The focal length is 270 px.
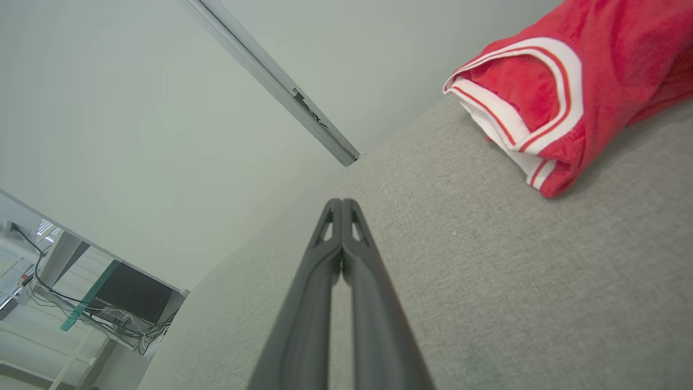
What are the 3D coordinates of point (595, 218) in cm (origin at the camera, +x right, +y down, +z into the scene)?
(15.7, 1.7, 16.1)

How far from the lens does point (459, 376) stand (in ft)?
0.521

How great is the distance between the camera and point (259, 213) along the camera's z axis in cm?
92.1

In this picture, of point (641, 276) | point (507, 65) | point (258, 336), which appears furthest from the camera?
point (258, 336)

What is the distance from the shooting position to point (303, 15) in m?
0.583

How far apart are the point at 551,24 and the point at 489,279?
211mm

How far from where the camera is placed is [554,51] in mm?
194

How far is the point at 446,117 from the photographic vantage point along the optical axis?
1.171ft

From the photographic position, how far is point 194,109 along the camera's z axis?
0.712 meters

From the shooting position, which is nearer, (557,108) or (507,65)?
(557,108)

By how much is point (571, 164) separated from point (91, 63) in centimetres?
96.8

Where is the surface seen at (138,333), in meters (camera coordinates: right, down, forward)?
(-1.364, 0.942, 1.699)

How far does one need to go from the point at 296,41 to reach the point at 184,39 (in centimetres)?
26.5

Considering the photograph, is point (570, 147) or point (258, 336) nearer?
point (570, 147)

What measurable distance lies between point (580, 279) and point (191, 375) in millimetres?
459

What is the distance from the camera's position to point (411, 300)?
0.686ft

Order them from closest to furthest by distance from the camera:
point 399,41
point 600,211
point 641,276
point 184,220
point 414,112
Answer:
point 641,276 < point 600,211 < point 399,41 < point 414,112 < point 184,220

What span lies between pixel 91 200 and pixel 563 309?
4.138 feet

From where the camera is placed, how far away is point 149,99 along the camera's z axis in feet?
2.289

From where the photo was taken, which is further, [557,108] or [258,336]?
[258,336]

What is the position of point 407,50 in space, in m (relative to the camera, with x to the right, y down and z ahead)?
(0.145, -0.327, 0.616)

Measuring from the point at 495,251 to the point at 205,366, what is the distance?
15.43 inches

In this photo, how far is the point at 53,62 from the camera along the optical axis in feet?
2.083
